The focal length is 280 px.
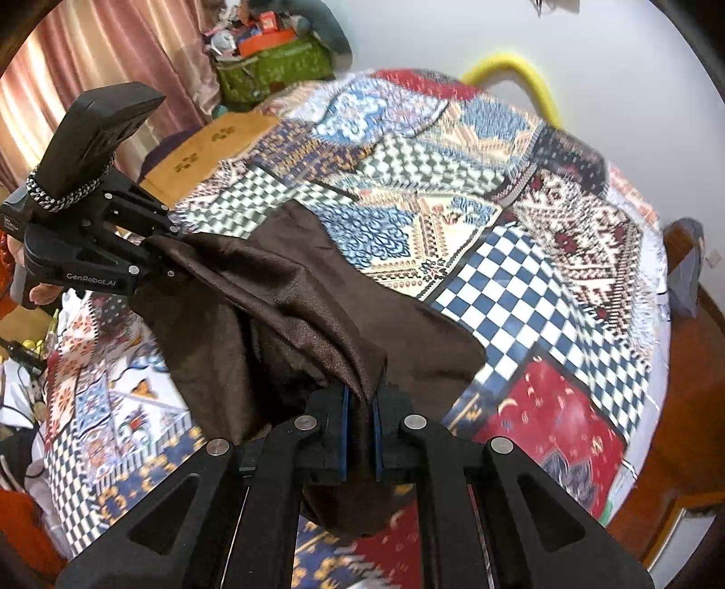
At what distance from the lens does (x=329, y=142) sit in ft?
1.50

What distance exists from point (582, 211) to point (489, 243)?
0.722ft

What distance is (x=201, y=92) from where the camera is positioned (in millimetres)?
1147

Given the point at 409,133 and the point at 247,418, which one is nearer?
the point at 247,418

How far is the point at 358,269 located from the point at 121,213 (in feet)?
0.68

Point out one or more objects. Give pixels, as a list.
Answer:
- yellow hoop (521, 73)

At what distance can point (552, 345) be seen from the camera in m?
0.17

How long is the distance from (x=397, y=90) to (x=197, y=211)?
0.44 metres

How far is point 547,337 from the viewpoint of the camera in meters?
0.17

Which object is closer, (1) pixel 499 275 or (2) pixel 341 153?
(1) pixel 499 275

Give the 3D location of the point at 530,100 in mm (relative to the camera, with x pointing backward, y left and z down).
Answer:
(-746, -724, -819)

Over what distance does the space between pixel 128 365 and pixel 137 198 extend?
0.18m

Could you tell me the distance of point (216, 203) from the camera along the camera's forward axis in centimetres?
43.5

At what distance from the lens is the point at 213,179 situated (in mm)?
454

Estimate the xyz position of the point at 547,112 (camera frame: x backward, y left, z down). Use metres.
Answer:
(-0.724, -0.782, -0.757)

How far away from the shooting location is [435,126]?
1.325 ft

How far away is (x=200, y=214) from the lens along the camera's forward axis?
392 mm

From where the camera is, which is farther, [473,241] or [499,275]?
[473,241]
